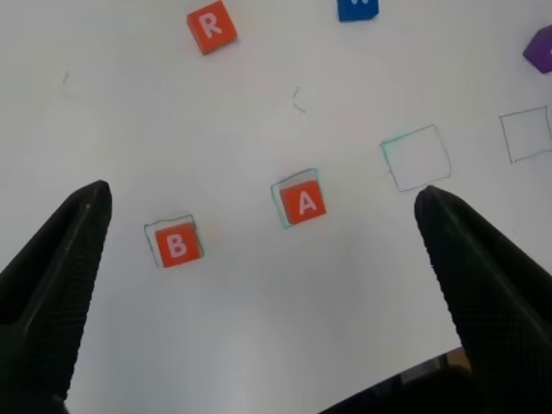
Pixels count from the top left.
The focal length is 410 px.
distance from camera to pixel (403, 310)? It's about 391 millimeters away.
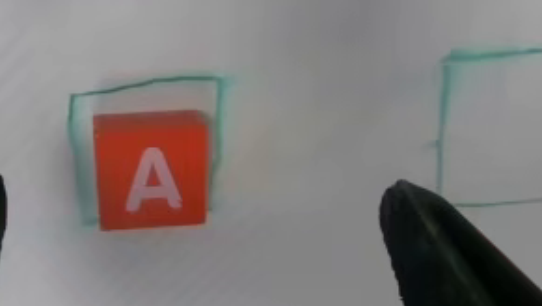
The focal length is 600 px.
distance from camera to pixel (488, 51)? It's about 192 millimeters away.
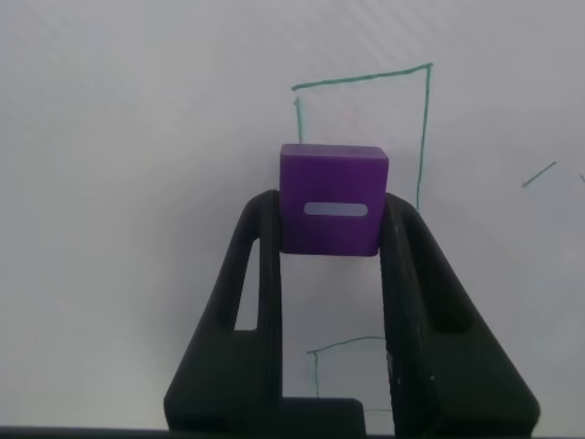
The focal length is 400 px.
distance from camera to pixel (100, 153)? It's about 141 millimeters away.
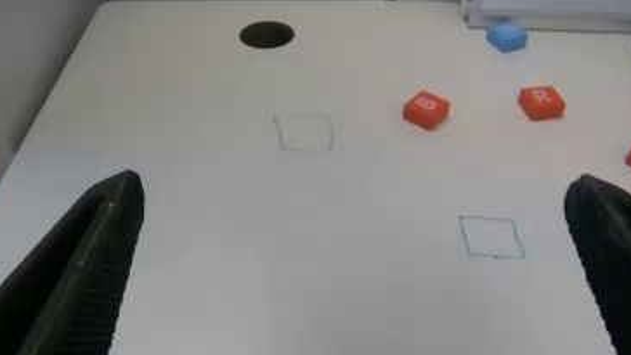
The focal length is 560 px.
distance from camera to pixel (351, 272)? It's about 379 millimeters away.
